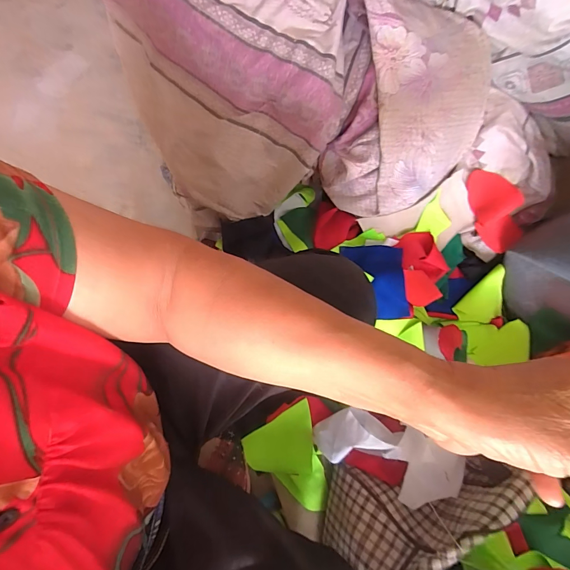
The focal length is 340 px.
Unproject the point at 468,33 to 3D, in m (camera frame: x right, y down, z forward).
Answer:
(0.271, -0.371, 0.499)

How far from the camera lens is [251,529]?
1.180ft

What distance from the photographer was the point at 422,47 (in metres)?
0.432

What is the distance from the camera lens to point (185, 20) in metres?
0.407

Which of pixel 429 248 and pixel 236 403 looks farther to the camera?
pixel 429 248

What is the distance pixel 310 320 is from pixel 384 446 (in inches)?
15.68

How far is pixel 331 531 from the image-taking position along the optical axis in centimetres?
54.9

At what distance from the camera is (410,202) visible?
0.537 m

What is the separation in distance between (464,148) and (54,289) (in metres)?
0.592

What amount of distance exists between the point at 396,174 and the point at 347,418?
0.387m

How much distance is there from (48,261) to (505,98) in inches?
26.47

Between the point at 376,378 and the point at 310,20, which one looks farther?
the point at 310,20

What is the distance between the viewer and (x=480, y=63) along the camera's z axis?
48.9 centimetres

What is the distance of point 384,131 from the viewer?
46.7cm

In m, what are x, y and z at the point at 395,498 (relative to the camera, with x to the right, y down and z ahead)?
(0.170, 0.329, 0.522)

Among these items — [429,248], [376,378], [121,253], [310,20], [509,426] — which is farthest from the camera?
[429,248]

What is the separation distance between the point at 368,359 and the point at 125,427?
18.0 centimetres

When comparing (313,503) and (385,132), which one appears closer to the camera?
(385,132)

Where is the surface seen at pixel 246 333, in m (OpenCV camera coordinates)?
(-0.025, 0.032, 0.222)

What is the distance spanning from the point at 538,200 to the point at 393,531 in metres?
0.576

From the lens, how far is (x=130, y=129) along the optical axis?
95.5 centimetres

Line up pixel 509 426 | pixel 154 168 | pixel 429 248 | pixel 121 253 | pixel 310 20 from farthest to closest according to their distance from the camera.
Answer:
pixel 154 168
pixel 429 248
pixel 310 20
pixel 121 253
pixel 509 426

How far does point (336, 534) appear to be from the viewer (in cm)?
53.7
